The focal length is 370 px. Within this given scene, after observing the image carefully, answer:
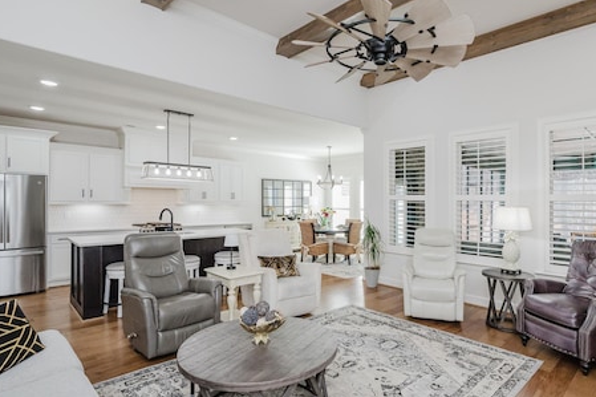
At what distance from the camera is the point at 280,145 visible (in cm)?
857

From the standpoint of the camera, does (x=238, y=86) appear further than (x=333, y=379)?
Yes

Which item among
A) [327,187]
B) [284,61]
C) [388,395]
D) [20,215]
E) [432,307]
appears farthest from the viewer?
[327,187]

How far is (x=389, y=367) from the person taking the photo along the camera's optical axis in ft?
9.78

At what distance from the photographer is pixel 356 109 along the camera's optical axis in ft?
19.2

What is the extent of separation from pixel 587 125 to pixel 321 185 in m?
6.82

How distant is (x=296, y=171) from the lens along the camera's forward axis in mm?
10741

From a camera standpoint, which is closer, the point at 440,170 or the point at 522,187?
the point at 522,187

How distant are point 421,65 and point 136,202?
619 centimetres

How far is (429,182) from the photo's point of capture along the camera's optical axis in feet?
17.0

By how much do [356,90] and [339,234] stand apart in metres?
3.39

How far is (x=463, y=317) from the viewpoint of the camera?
411 centimetres

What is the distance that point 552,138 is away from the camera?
3898 millimetres

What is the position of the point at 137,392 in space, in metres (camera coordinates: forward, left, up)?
(2.80, 1.11, -1.37)

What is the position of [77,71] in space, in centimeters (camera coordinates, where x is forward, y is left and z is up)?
(368, 199, 117)

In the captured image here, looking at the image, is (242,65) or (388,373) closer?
(388,373)

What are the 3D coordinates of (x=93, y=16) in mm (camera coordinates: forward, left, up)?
(3392, 1712, 1552)

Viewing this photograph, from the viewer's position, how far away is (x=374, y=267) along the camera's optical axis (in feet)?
18.6

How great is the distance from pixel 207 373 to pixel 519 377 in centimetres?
233

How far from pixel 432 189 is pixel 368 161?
51.0 inches

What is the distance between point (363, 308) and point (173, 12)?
12.8ft

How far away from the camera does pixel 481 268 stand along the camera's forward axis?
4.54m

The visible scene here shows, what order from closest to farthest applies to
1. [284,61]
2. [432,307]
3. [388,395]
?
1. [388,395]
2. [432,307]
3. [284,61]
